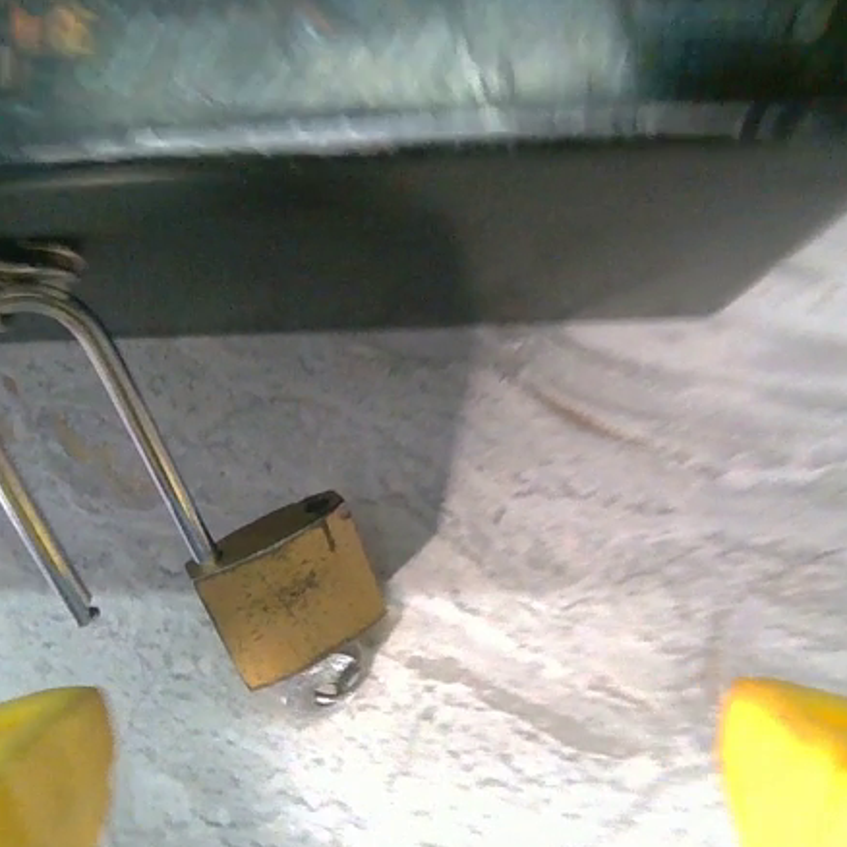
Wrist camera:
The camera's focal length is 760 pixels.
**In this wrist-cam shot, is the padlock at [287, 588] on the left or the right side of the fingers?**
left

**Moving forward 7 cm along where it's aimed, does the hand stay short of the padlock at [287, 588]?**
No

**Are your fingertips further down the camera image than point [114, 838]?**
No

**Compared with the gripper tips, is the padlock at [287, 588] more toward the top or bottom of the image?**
Top

